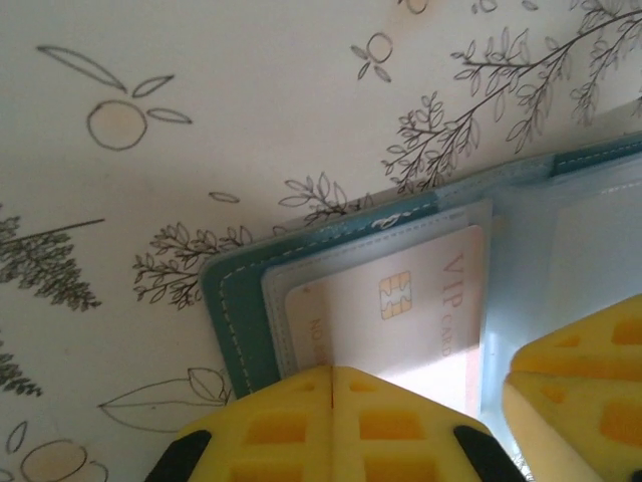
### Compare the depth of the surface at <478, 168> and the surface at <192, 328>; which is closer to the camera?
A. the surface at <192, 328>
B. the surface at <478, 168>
A

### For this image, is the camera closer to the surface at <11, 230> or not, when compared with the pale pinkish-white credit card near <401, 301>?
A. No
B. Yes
B

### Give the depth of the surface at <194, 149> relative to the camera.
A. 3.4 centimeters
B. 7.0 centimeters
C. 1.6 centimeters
B

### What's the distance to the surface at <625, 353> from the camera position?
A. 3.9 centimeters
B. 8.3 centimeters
B

